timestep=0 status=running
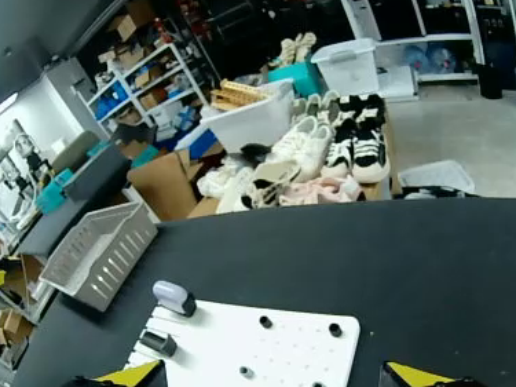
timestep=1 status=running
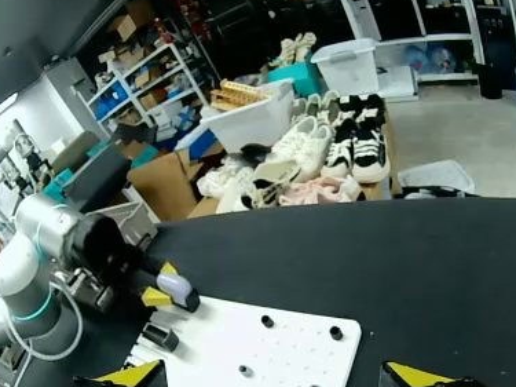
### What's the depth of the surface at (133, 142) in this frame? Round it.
141in

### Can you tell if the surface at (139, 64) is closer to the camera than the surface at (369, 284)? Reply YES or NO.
NO

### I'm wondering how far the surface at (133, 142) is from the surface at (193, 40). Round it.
59in

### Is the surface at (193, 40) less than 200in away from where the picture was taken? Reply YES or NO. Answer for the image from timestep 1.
YES

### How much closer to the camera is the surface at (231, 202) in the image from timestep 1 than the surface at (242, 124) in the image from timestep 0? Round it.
10in

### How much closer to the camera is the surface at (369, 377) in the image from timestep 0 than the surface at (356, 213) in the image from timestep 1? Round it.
7in

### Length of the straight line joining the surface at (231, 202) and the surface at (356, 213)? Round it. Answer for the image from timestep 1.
27in

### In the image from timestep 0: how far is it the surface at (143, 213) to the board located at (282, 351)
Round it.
17in

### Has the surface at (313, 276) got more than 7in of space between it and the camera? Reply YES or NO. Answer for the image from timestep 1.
YES

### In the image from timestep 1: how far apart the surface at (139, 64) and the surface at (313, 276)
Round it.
158in

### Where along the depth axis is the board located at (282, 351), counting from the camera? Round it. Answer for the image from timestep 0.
10in

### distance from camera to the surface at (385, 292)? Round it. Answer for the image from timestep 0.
11in

